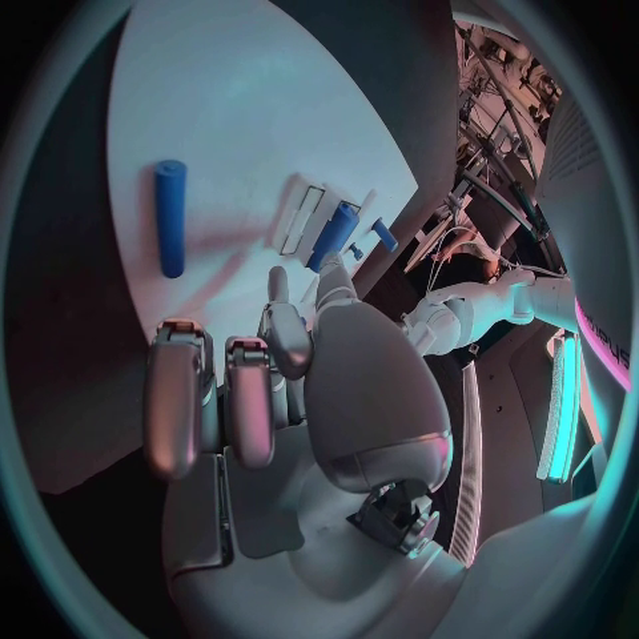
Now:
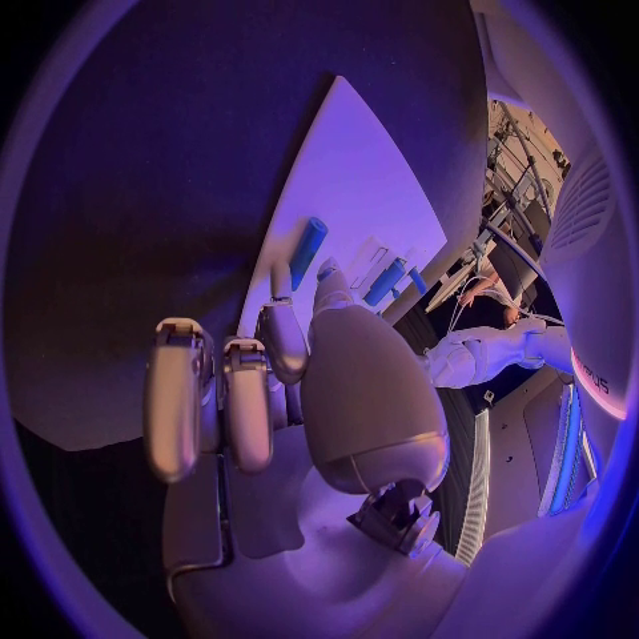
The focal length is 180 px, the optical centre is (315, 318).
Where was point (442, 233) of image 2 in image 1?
[413, 180]
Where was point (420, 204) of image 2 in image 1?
[369, 125]
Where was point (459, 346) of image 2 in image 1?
[441, 308]
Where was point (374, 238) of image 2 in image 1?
[302, 177]
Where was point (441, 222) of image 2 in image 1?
[407, 160]
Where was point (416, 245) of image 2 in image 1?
[376, 189]
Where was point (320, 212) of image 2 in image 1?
[183, 151]
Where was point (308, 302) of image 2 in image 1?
[226, 284]
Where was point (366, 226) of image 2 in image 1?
[281, 159]
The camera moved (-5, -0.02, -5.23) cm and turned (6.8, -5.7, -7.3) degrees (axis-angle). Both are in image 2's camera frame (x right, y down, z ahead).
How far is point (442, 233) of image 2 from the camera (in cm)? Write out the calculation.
In image 1: (413, 180)
Lens distortion: too large to triangulate
Depth: about 27.8 cm
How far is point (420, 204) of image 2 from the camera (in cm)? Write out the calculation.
In image 1: (369, 125)
Lens distortion: too large to triangulate
Depth: about 17.2 cm
